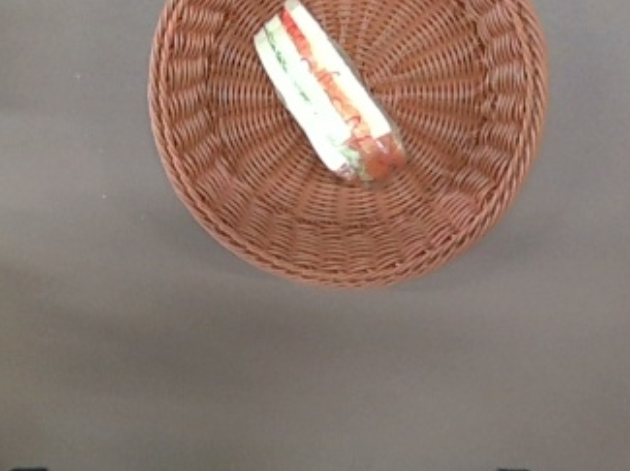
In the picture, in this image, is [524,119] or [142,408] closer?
[524,119]

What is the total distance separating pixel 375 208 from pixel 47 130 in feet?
0.911

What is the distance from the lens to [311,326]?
0.654 metres

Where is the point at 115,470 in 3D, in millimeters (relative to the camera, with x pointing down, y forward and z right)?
(217, 698, -185)

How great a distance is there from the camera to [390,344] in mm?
654

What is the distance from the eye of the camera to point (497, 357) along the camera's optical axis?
65.2 cm

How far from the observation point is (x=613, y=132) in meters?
0.600

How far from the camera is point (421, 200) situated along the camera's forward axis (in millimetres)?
607

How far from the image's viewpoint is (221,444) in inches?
27.01

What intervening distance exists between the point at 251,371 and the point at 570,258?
0.960ft

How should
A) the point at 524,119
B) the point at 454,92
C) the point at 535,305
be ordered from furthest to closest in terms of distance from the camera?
the point at 535,305, the point at 454,92, the point at 524,119

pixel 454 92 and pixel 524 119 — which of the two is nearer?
pixel 524 119

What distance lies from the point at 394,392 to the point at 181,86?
0.318 m

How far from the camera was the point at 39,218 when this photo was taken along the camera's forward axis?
644 mm

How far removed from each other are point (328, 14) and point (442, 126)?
0.124 m

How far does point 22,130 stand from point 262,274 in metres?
0.231

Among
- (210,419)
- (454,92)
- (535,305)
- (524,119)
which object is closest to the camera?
(524,119)

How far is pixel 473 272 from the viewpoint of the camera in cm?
63.5

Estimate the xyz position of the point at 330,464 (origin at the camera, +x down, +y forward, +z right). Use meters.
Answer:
(0.209, 0.684, 0.014)

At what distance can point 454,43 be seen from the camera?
1.892 ft

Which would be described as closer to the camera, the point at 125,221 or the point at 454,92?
the point at 454,92

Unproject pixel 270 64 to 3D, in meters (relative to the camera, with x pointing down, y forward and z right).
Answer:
(-0.125, 0.552, -0.032)

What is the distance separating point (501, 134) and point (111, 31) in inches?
12.51
